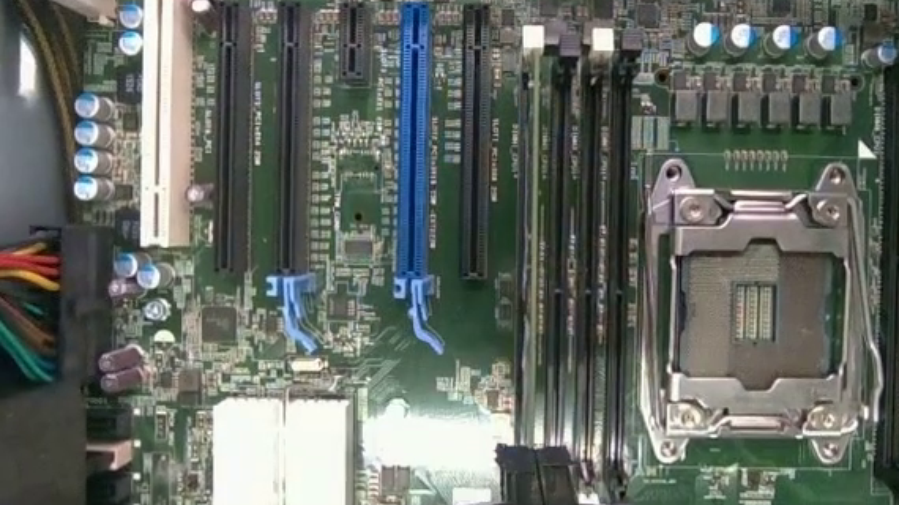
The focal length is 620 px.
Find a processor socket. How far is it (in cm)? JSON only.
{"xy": [754, 299], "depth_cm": 21.0}
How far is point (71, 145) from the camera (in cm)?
20.9
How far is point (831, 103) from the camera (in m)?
0.205
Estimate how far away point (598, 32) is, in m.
0.193
